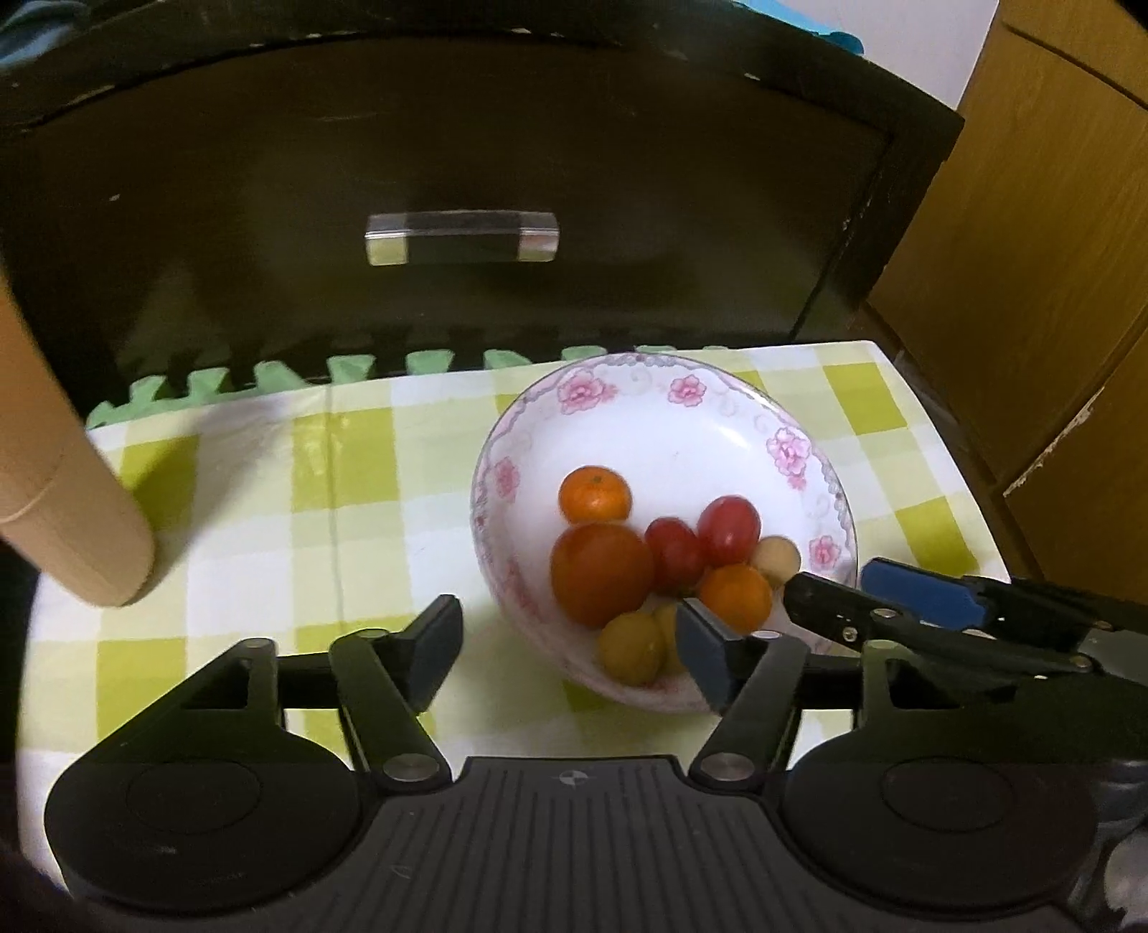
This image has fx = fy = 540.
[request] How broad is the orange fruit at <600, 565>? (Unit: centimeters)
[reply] The orange fruit at <600, 565>: about 4.0 centimeters.
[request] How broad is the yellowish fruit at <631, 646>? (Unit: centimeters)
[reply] The yellowish fruit at <631, 646>: about 2.5 centimeters.
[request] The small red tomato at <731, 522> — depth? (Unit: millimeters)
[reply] Maybe 234 millimeters.
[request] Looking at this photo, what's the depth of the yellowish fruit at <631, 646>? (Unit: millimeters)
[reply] Close to 190 millimeters.
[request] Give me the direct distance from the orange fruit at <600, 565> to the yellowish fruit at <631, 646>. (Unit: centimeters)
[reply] About 3.3 centimeters, straight-line.
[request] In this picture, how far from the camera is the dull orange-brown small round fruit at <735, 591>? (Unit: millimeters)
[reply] I'd estimate 214 millimeters.
